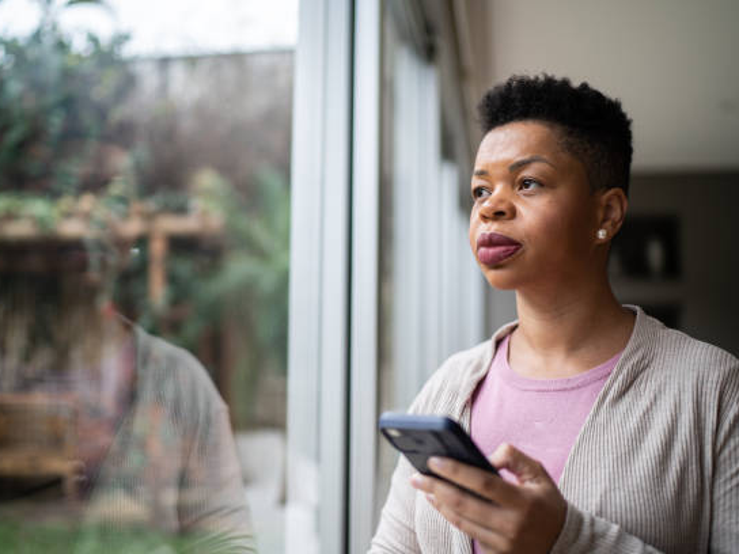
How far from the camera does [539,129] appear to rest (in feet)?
2.55

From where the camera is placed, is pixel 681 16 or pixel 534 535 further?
pixel 681 16

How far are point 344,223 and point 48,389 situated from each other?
95cm

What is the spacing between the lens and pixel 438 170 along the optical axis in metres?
3.18

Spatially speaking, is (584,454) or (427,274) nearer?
(584,454)

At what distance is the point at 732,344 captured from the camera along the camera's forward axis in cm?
541

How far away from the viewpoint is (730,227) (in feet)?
17.9

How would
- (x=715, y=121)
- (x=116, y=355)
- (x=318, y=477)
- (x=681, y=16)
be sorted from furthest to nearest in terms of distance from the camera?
(x=715, y=121) → (x=681, y=16) → (x=318, y=477) → (x=116, y=355)

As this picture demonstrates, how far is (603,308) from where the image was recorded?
2.65 ft

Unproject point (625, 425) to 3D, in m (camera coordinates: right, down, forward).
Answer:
(0.27, 0.15, 0.71)

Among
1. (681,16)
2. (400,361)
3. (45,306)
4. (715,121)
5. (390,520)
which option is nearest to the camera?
(45,306)

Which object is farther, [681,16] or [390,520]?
[681,16]

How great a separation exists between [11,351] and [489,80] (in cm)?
355

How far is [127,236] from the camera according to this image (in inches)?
26.2

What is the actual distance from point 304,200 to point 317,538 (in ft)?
2.20

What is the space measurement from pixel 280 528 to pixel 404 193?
146 cm

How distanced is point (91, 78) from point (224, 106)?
332 millimetres

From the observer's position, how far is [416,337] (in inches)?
105

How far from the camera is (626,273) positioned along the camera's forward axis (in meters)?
5.67

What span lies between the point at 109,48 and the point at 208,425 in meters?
0.51

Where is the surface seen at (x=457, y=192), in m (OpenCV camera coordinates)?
(0.51, -0.50, 4.02)

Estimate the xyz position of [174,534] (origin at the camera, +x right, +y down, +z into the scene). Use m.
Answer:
(-0.24, 0.31, 0.84)

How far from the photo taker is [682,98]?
3813 mm
